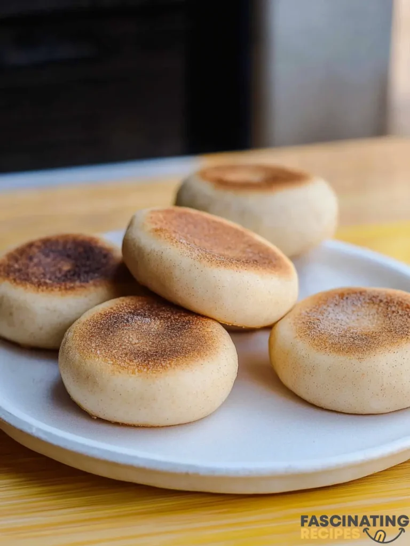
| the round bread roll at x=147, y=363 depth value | 49 cm. |
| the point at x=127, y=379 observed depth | 48 cm. |
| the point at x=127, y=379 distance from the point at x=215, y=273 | 8 cm. |
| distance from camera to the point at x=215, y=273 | 53 cm. |
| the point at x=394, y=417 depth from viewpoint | 50 cm. |
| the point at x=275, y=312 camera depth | 55 cm. |
